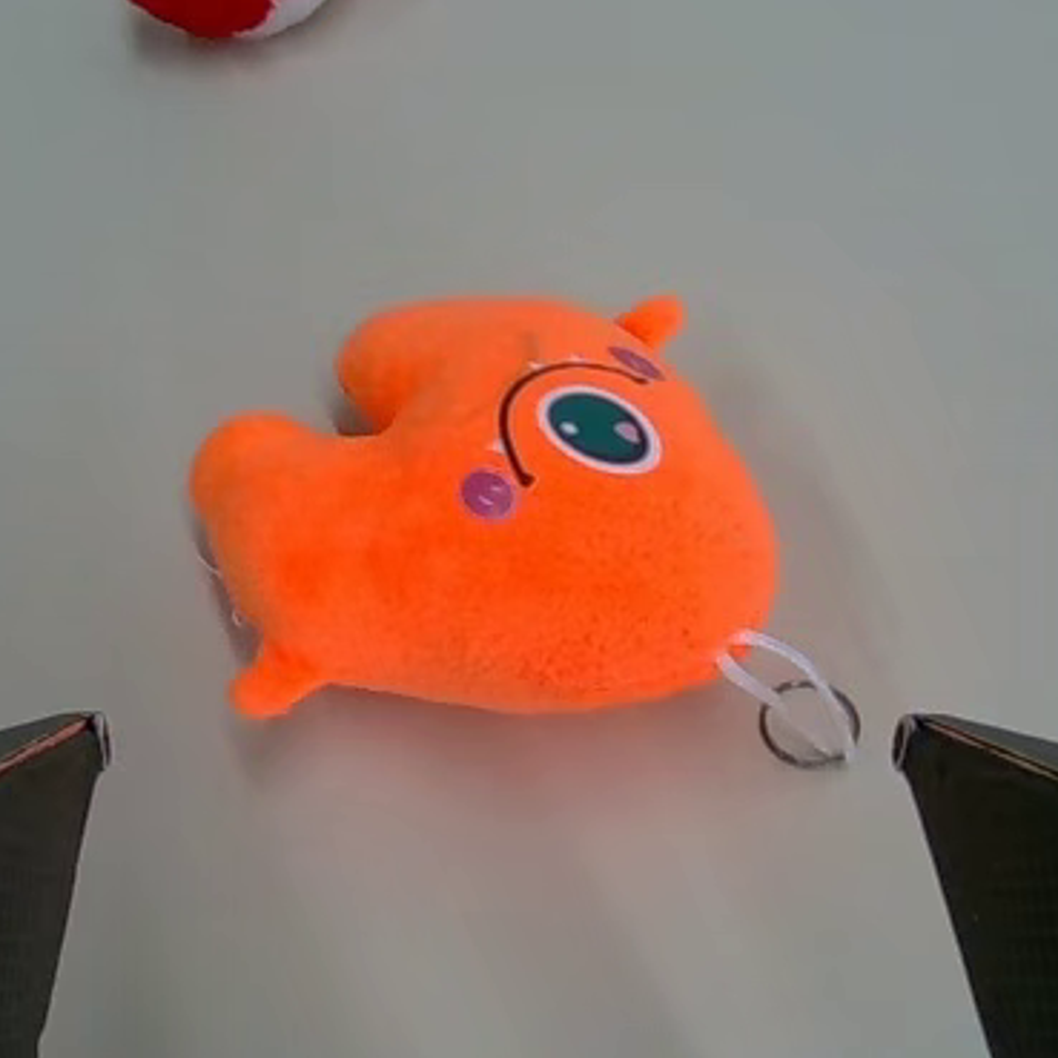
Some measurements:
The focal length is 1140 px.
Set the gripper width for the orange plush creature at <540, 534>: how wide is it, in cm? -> 10.0 cm
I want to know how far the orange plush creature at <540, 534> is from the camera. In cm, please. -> 18.5 cm
